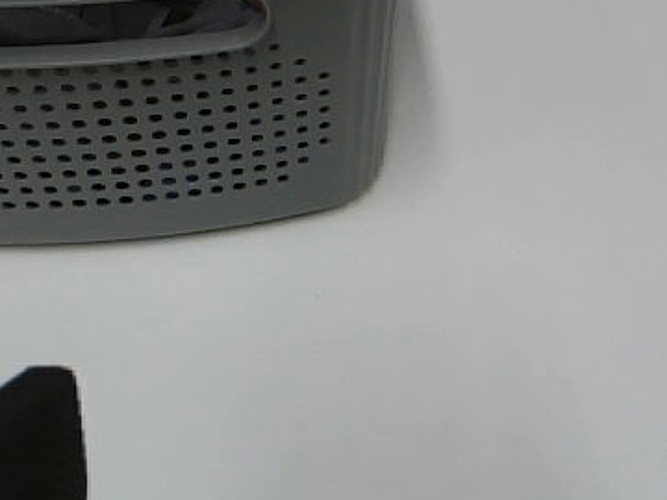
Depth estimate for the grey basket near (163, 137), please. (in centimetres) Looks like 39.4 centimetres.
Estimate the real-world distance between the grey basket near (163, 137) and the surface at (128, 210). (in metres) Approximately 0.052 metres.
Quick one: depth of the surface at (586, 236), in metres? Somewhere near 0.458 metres.
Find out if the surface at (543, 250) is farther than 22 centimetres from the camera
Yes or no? yes
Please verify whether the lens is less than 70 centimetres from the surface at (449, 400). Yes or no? yes
